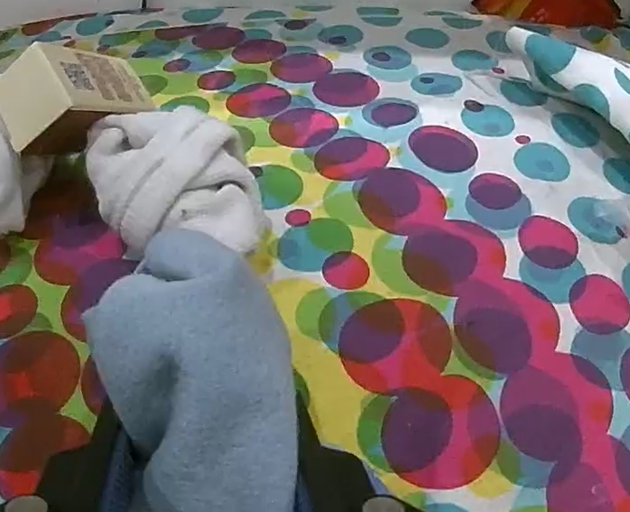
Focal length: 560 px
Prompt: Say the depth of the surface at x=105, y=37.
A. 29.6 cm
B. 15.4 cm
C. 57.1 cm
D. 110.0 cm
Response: A

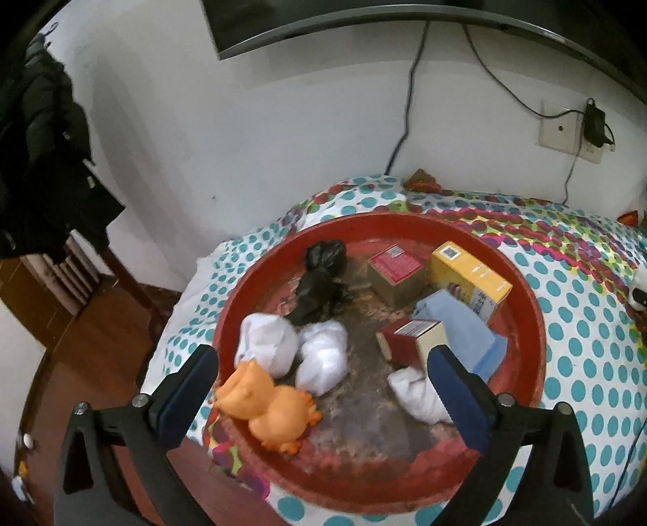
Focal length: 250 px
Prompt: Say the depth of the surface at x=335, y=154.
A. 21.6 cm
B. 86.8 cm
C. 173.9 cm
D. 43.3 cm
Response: D

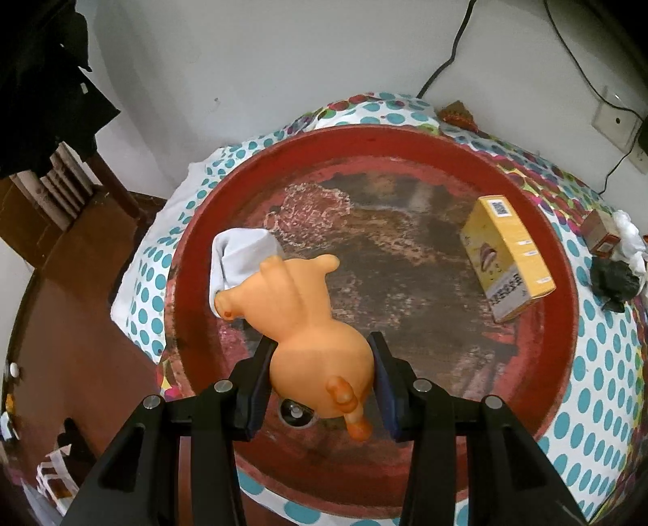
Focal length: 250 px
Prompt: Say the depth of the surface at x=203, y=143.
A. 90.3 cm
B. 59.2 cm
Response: B

